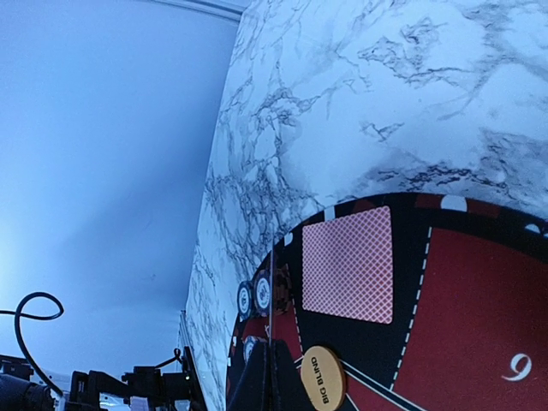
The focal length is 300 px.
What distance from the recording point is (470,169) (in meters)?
0.11

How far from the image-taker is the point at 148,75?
1.711 feet

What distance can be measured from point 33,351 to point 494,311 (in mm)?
970

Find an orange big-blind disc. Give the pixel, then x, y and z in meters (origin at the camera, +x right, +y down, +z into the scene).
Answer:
(322, 377), at (0.037, 0.117, 0.173)

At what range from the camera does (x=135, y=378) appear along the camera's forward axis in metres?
0.48

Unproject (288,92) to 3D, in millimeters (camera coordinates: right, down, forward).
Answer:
(21, -111, 283)

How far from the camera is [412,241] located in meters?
0.13

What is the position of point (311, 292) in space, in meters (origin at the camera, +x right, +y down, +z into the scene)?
(0.032, 0.065, 0.207)

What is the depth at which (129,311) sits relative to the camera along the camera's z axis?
2.191ft

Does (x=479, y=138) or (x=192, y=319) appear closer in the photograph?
(x=479, y=138)

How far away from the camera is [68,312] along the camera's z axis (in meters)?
0.60

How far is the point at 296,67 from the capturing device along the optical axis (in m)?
0.27

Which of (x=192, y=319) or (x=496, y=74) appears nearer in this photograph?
(x=496, y=74)

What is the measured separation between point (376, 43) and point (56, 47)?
59.9 centimetres

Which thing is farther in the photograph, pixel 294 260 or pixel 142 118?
pixel 142 118

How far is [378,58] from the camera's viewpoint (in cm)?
16.6

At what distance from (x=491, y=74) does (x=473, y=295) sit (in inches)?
3.81

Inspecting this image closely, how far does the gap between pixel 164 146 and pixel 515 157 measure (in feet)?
1.90
